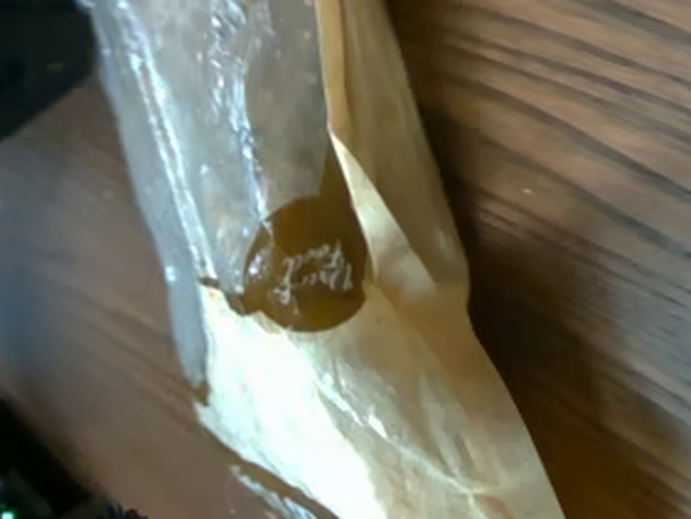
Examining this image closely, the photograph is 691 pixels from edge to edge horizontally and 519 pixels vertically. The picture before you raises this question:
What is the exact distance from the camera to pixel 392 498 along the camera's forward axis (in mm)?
139

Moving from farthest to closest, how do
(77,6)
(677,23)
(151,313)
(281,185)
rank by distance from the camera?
(151,313)
(77,6)
(281,185)
(677,23)

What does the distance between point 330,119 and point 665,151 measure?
0.168 feet

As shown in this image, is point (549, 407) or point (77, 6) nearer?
point (549, 407)

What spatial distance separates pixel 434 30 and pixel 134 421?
0.890 ft

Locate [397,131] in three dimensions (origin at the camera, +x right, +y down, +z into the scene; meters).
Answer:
(0.009, -0.022, 0.135)

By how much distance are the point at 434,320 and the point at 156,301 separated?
0.568ft

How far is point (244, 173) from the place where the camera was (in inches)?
5.28

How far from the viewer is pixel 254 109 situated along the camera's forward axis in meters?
0.13

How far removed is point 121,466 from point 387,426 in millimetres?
309

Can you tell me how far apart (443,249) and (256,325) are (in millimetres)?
35

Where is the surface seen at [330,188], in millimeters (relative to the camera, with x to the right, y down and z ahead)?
(-2, -11, 130)

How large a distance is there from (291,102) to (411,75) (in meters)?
0.03

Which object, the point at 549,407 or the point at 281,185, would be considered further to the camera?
the point at 549,407

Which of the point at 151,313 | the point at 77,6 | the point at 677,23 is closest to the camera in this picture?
the point at 677,23

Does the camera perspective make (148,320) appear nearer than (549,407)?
No

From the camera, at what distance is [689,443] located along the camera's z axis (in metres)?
0.13

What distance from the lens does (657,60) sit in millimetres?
110

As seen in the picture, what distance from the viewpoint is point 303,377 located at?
139mm

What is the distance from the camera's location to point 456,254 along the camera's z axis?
0.14m

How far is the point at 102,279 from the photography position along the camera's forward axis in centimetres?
32.0

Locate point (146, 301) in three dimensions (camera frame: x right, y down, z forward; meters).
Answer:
(-0.069, 0.015, 0.296)

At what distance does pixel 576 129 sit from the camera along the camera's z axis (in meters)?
0.13
